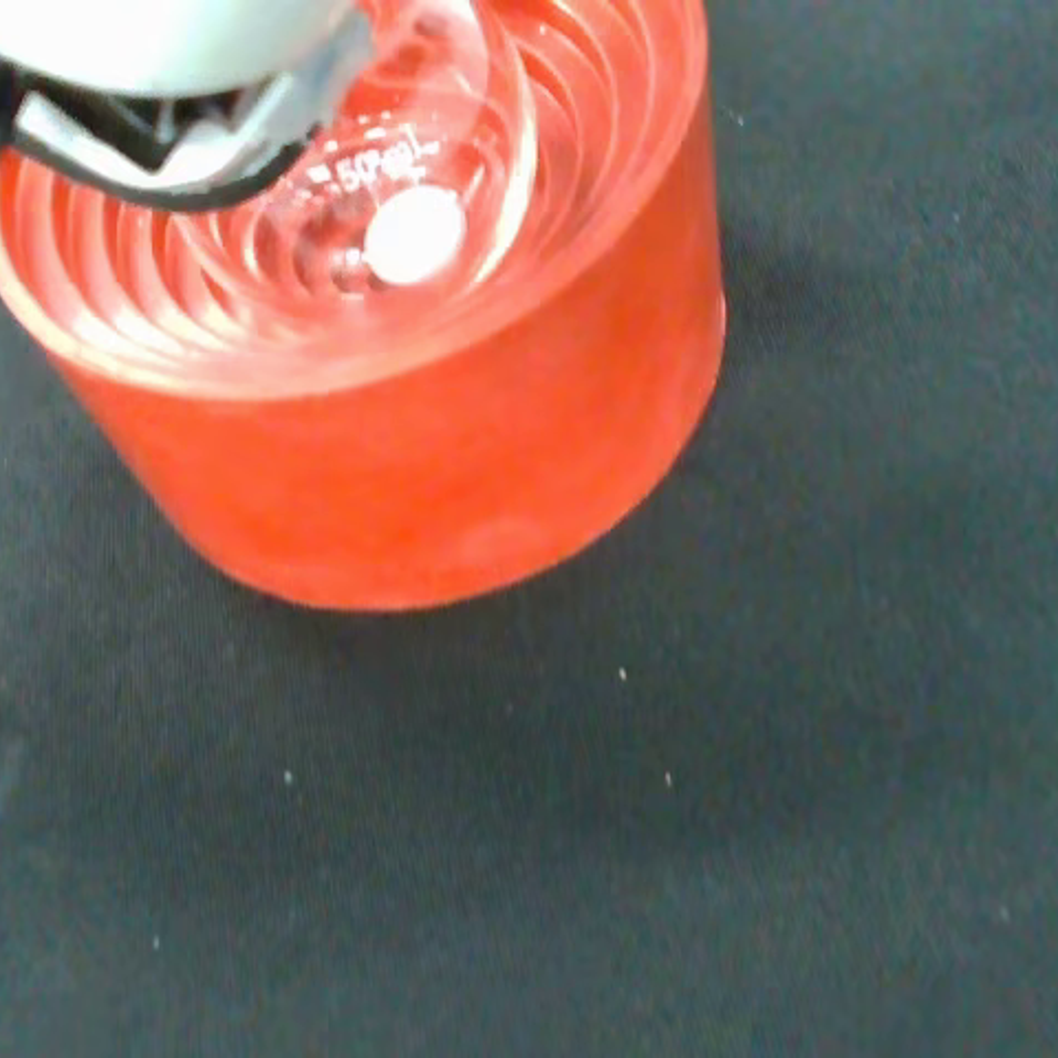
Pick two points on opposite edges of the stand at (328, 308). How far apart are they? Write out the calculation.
Physical size ≈ 9.0 cm
Edges: (24, 327), (721, 284)
Size in the image = √((721 − 24)² + (327 − 284)²) = 698 px
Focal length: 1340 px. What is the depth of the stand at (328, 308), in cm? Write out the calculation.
Distance = focal length × physical size ÷ size in the image = 1340 × 9.0 ÷ 698 = 17.3 cm
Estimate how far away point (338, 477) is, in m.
0.158
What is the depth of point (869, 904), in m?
0.150
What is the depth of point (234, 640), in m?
0.188
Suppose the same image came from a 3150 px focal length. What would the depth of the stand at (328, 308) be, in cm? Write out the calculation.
Distance = focal length × physical size ÷ size in the image = 3150 × 9.0 ÷ 698 = 40.6 cm
